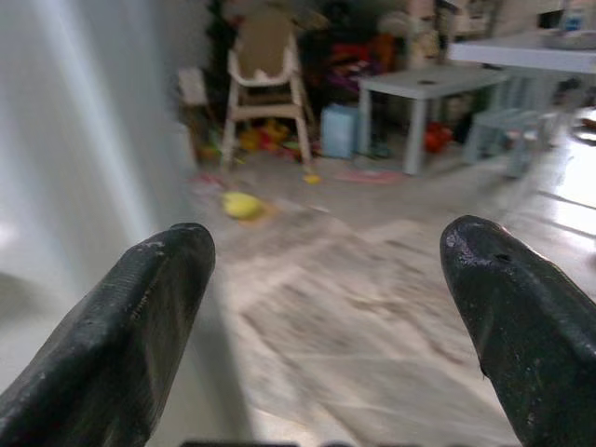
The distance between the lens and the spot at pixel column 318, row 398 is 92 cm.
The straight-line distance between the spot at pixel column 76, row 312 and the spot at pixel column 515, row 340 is 8 cm.
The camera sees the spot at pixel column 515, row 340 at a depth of 7 cm.
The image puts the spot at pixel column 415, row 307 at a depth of 115 cm.
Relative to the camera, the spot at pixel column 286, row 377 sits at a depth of 97 cm.
